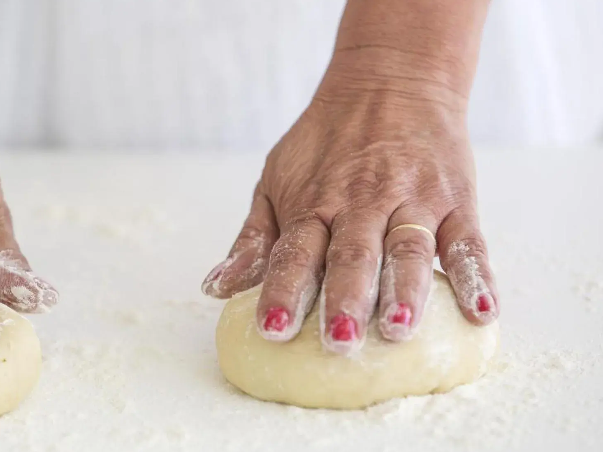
Query: Measure longest side of the ball of dough @ <361, 370>. Use a full sentence.
Result: Judging from the image, the ball of dough @ <361, 370> is about 140 mm long.
Query: What's the depth of the ball of dough @ <361, 370> in this frame? Use a full sentence.
Result: The depth of the ball of dough @ <361, 370> is 741 mm.
